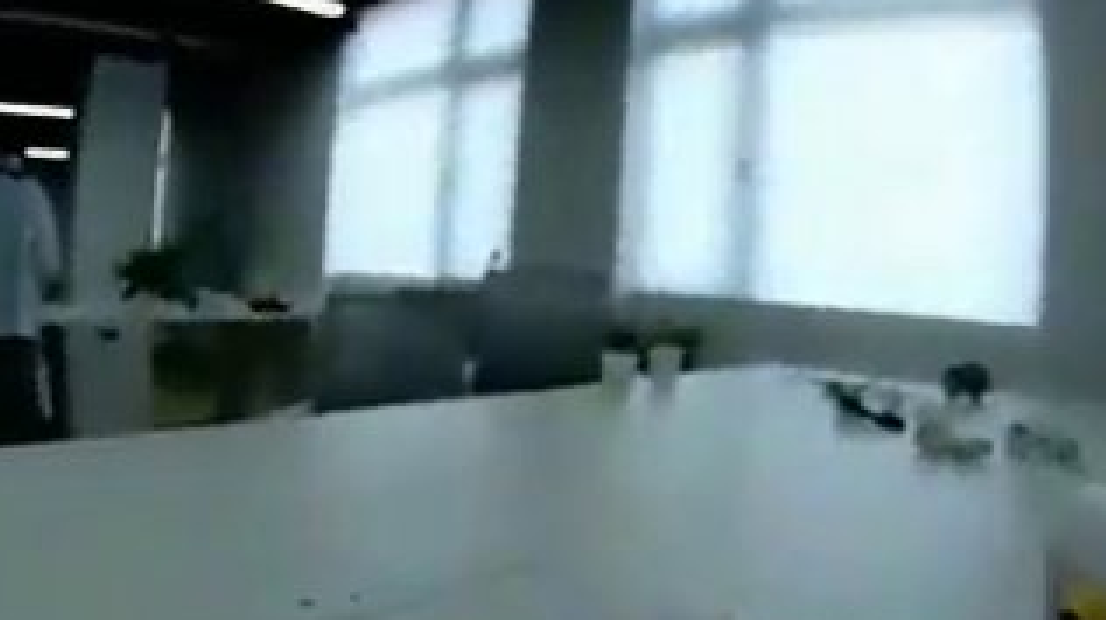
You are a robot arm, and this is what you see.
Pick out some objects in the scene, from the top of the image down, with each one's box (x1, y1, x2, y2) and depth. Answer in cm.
- small potted plant: [116, 242, 196, 305], 307.1 cm
- small potted plant: [602, 322, 644, 389], 286.3 cm
- small potted plant: [648, 322, 700, 382], 167.9 cm

